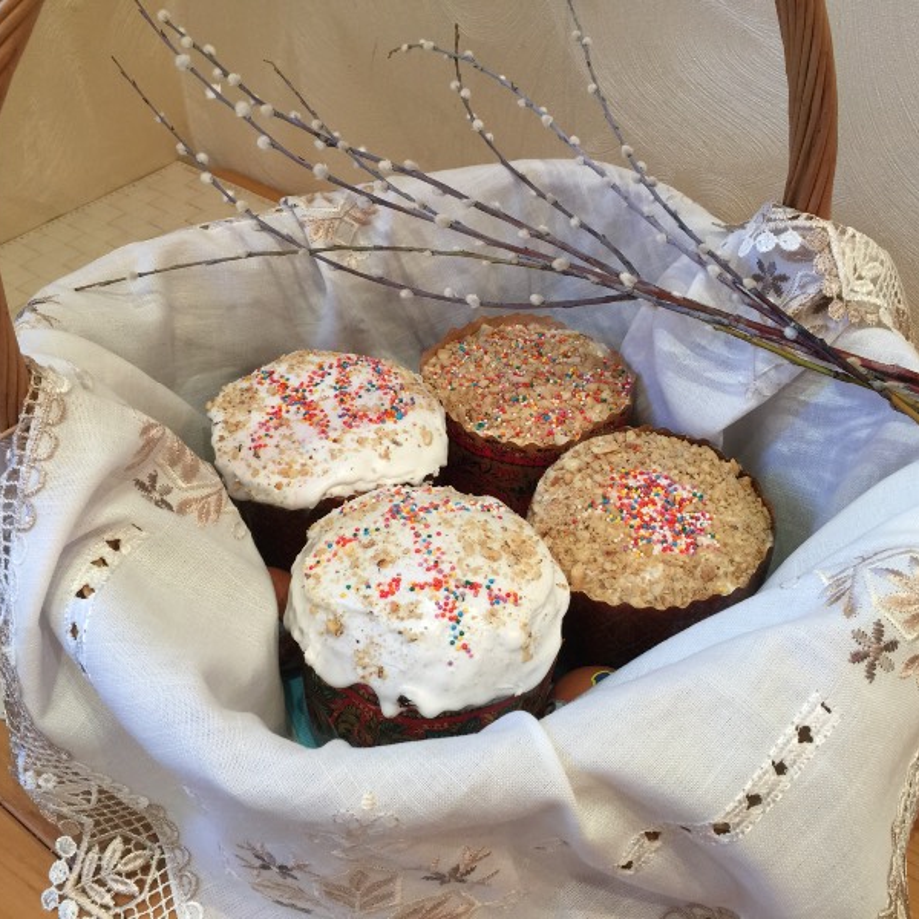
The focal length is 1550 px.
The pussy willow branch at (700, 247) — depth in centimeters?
69.5 cm
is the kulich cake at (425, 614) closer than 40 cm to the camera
no
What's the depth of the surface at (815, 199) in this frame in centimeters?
71.2 cm
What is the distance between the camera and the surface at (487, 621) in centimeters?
65.4 cm
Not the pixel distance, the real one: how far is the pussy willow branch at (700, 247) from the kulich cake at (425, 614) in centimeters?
20.6 cm
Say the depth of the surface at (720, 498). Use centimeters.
75.6 cm
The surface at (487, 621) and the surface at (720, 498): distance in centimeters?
16.0 cm
